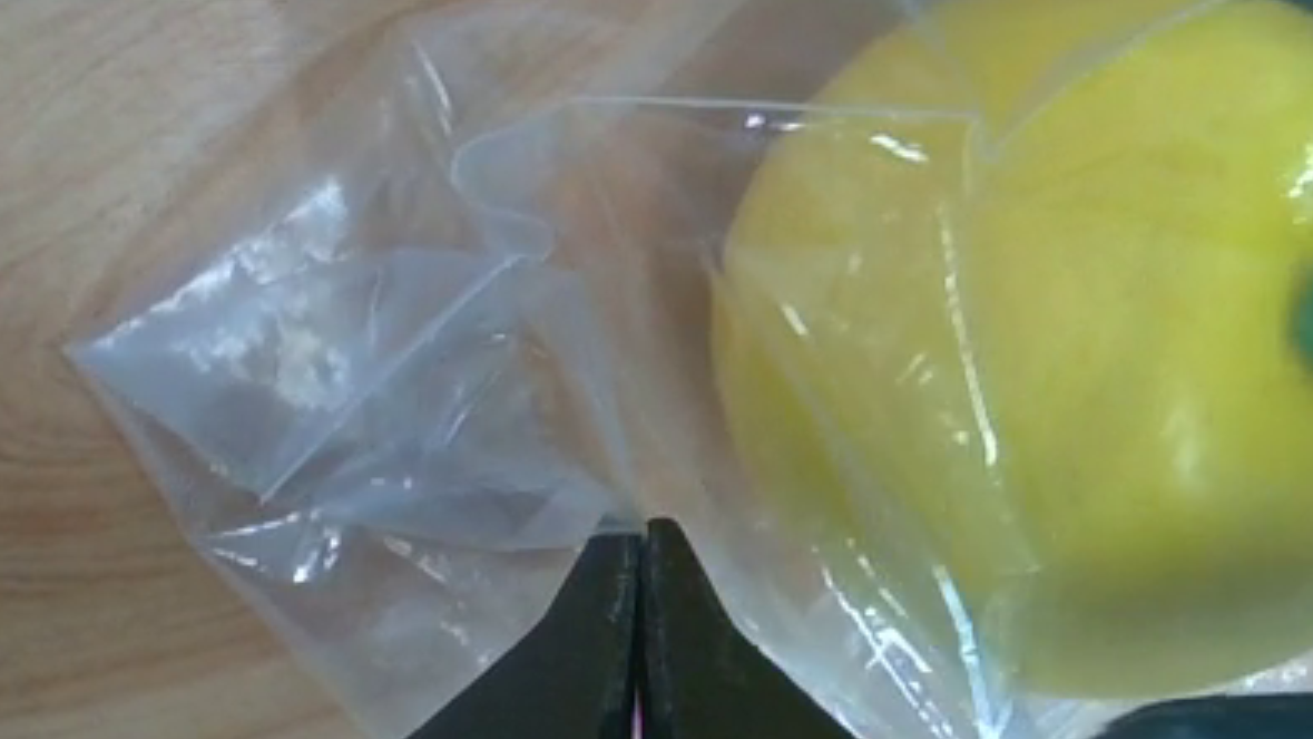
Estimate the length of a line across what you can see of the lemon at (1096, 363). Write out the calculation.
Real size ≈ 6.8 cm
Opposite edges: (946, 639), (1290, 8)
Size in the image = √((1290 − 946)² + (639 − 8)²) = 719 px
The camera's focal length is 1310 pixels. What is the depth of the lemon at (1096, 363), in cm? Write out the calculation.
Distance = focal length × real size ÷ size in the image = 1310 × 6.8 ÷ 719 = 12.4 cm
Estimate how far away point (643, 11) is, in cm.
15.0
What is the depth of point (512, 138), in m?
0.146
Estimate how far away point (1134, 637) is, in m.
0.120
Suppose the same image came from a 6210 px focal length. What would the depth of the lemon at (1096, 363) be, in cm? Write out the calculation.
Distance = focal length × real size ÷ size in the image = 6210 × 6.8 ÷ 719 = 58.7 cm
